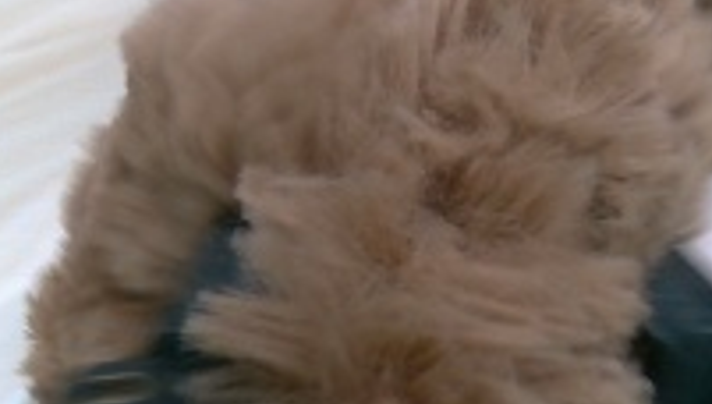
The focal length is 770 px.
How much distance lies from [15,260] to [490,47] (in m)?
0.160

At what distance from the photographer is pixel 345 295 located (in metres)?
0.078

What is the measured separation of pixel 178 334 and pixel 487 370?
0.031 metres

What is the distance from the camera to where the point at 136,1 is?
281 millimetres

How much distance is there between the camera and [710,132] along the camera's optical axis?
9.2cm

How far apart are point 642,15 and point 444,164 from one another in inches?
1.26

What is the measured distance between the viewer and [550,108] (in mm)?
86

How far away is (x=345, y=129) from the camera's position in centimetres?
8.5

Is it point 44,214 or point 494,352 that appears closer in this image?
point 494,352

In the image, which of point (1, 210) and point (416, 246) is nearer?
point (416, 246)

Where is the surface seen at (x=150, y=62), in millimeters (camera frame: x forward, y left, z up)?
(95, 25, 17)

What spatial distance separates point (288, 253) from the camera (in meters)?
0.080

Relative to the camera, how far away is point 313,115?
86mm

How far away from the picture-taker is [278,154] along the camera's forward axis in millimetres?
86

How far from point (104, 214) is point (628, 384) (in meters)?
0.062

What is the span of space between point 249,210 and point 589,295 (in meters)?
0.037

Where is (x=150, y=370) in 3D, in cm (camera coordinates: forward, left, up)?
(7.1, 1.9, -1.6)

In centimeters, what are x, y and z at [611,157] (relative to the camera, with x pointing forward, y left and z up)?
(8.6, -2.9, 0.5)

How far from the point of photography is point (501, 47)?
0.089 metres

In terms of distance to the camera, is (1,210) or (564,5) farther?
(1,210)
